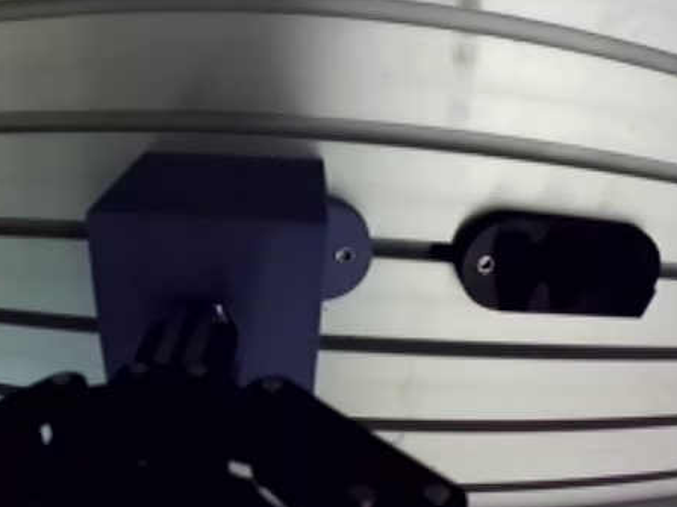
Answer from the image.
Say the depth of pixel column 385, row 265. 10.0 in.
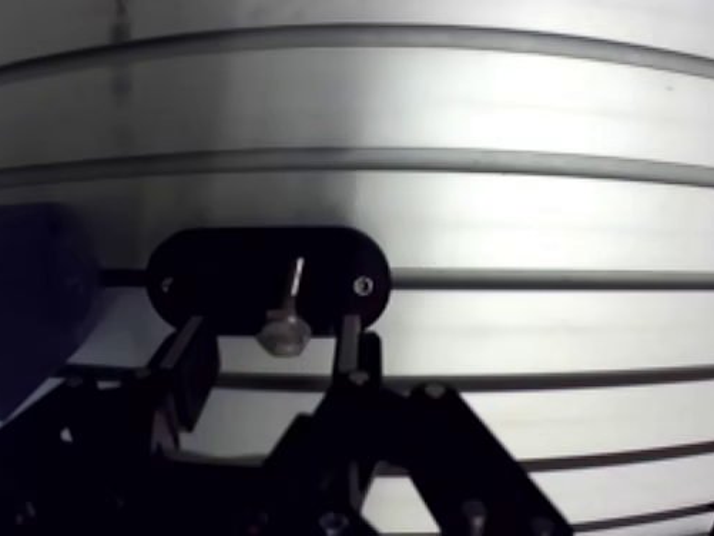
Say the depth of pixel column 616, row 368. 9.3 in.
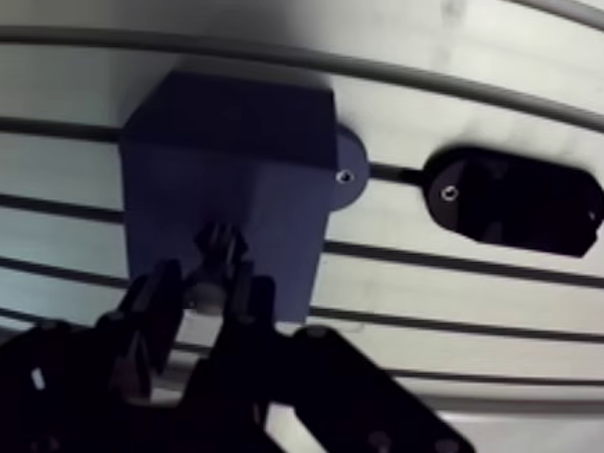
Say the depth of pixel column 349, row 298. 12.0 in.
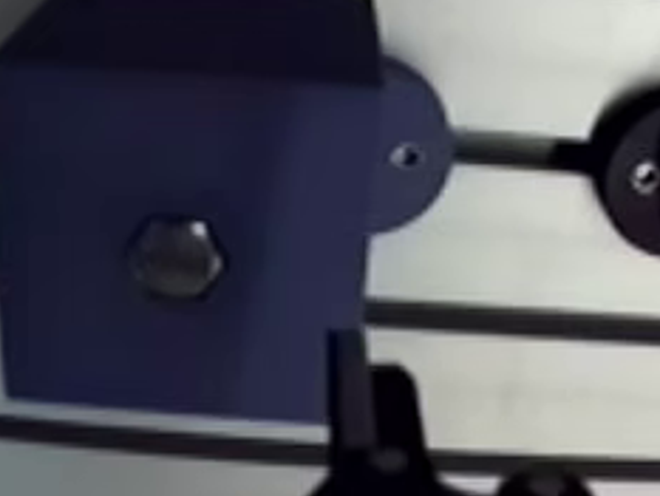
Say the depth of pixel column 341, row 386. 6.0 in.
